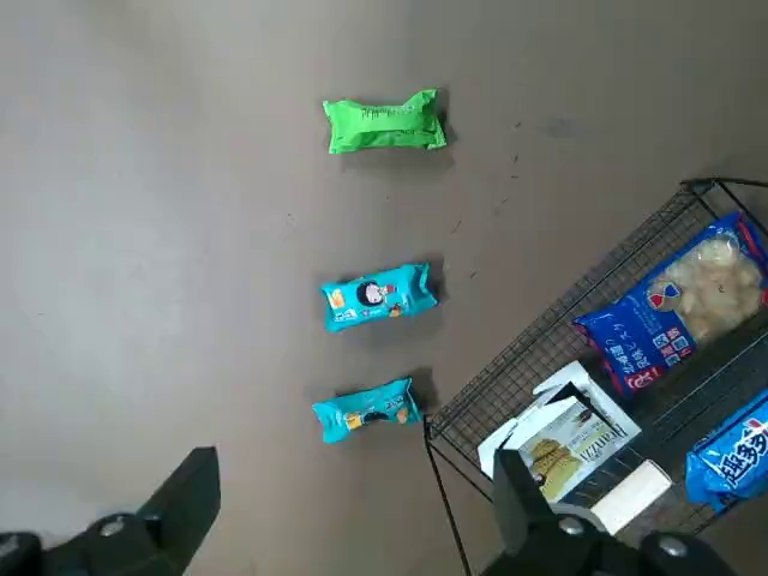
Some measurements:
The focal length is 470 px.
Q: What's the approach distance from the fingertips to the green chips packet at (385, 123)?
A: approximately 0.334 m
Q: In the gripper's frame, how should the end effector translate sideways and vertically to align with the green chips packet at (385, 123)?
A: right by 0.007 m; up by 0.185 m
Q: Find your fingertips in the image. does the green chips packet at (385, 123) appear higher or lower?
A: higher
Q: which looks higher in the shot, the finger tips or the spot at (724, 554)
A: the finger tips
